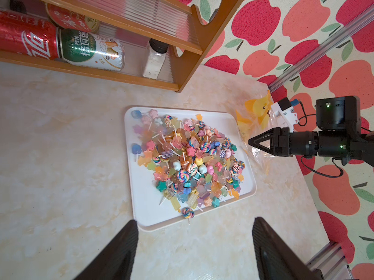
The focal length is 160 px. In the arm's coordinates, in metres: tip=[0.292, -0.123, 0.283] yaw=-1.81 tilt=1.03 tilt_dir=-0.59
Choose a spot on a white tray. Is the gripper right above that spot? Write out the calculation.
White tray: pixel (142, 208)
Spot straight below the gripper: (125, 224)
Error right in the image ≈ 0.029 m
Error up in the image ≈ 0.027 m
Image right, in the arm's axes = (cos(yaw), sin(yaw)) = (cos(-1.81), sin(-1.81)) = (-0.237, -0.972)
Image up, in the arm's axes = (-sin(yaw), cos(yaw)) = (0.972, -0.237)
Move = error right × image right + error up × image up = 0.029 × (-0.237, -0.972) + 0.027 × (0.972, -0.237) = (0.019, -0.035) m
Goal = tip + move = (0.292, -0.123) + (0.019, -0.035) = (0.311, -0.158) m
Distance to move = √(0.019² + (-0.035)²) = 0.040 m
Lined up (within 0.02 m)? 0.040 ≥ 0.02, so no
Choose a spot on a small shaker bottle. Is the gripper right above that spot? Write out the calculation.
Small shaker bottle: pixel (153, 60)
Spot straight below the gripper: (125, 224)
Error right in the image ≈ -0.006 m (as if seen from straight overhead; perspective puts the point's pixel right of the landing spot)
Error up in the image ≈ 0.333 m
Image right, in the arm's axes = (cos(yaw), sin(yaw)) = (cos(-1.81), sin(-1.81)) = (-0.237, -0.972)
Image up, in the arm's axes = (-sin(yaw), cos(yaw)) = (0.972, -0.237)
Move = error right × image right + error up × image up = -0.006 × (-0.237, -0.972) + 0.333 × (0.972, -0.237) = (0.325, -0.073) m
Goal = tip + move = (0.292, -0.123) + (0.325, -0.073) = (0.617, -0.196) m
Distance to move = √(0.325² + (-0.073)²) = 0.333 m
Lined up (within 0.02 m)? 0.333 ≥ 0.02, so no
